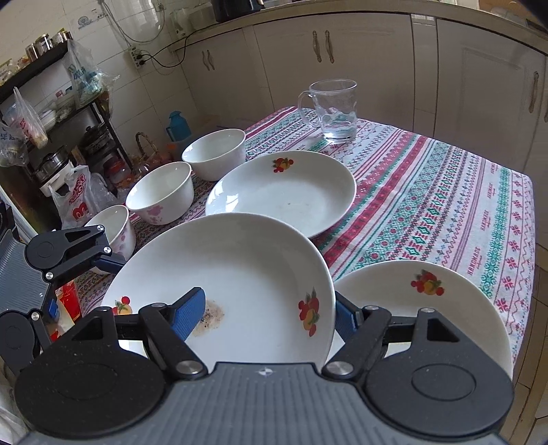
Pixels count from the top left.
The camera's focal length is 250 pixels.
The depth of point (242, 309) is 6 inches.
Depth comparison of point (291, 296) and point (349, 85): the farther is point (349, 85).
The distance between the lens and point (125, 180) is 54 inches.
